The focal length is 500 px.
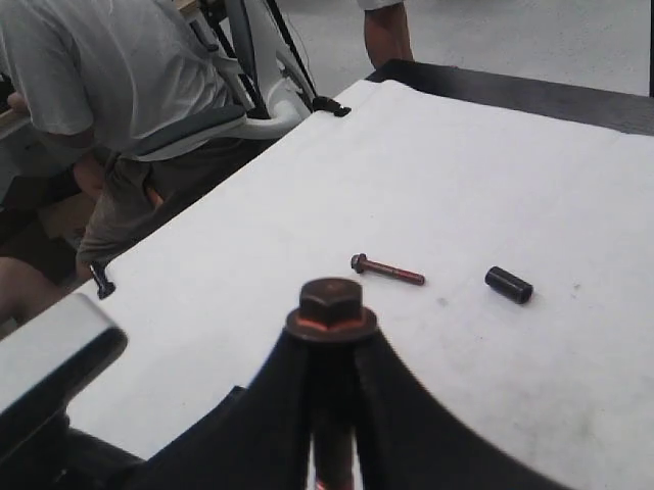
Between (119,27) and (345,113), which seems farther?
(119,27)

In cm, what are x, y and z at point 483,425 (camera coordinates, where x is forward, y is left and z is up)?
(34.2, -10.5, -13.7)

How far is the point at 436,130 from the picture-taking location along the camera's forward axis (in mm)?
620

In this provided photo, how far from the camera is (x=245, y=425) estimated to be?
3.00 inches

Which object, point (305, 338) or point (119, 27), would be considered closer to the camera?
point (305, 338)

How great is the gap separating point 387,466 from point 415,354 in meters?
0.35

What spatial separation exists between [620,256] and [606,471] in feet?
0.56

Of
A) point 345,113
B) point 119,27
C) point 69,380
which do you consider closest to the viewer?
point 69,380

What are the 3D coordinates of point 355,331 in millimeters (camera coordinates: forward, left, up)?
(109, -6, -24)

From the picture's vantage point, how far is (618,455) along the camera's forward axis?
0.30 m

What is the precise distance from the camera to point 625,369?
0.34m

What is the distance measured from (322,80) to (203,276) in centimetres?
212.0

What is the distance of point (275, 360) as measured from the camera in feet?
0.32

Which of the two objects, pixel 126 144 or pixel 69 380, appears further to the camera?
pixel 126 144

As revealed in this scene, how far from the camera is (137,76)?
103.8 centimetres

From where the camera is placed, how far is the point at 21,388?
0.15 metres

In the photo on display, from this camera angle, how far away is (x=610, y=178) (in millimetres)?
461

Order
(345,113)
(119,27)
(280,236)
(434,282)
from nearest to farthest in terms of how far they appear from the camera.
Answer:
(434,282)
(280,236)
(345,113)
(119,27)

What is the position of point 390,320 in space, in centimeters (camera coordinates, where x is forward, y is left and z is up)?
(43.5, -5.4, -8.4)

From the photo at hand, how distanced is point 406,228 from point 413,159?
0.12 meters

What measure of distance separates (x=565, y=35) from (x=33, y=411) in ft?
7.58

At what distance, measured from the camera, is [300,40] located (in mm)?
3058

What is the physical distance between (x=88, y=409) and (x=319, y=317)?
18.30 inches
